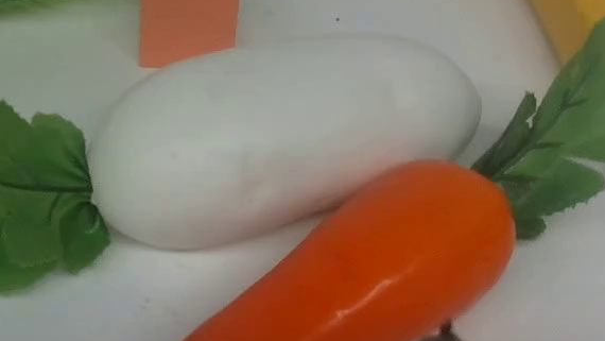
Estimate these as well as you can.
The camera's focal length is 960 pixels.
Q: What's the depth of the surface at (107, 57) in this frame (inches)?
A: 13.8 in
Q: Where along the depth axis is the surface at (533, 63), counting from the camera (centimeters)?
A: 37.7 cm
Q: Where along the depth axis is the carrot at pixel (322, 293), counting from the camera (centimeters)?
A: 24.1 cm
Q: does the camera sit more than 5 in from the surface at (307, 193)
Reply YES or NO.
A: YES
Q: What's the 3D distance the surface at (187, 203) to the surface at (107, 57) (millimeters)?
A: 113 mm
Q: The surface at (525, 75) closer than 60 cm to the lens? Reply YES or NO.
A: YES
